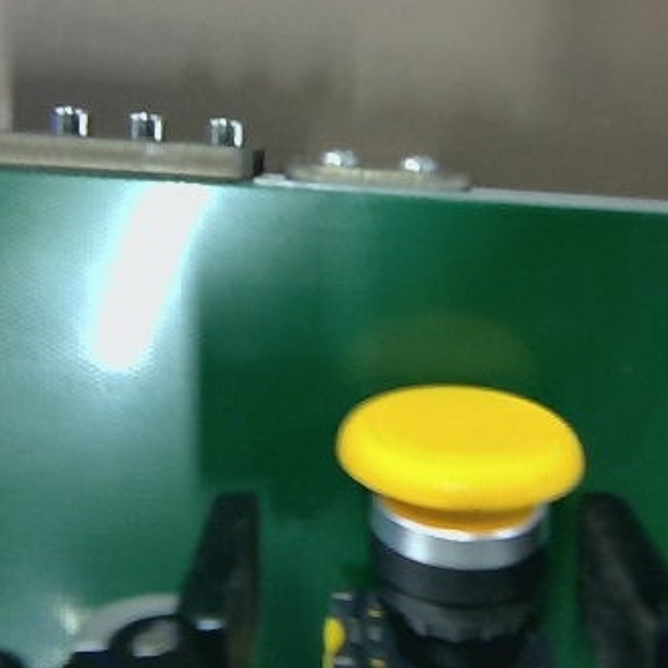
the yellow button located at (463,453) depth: 6 inches
